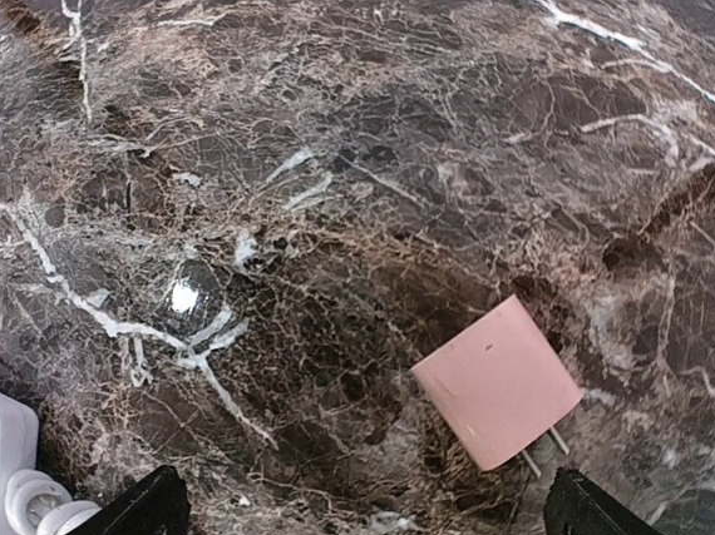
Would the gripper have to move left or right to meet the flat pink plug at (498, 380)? Right.
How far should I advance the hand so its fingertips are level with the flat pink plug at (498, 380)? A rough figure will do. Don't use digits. Thirty-eight millimetres.
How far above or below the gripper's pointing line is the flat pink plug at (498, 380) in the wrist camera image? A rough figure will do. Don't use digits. Up six millimetres.
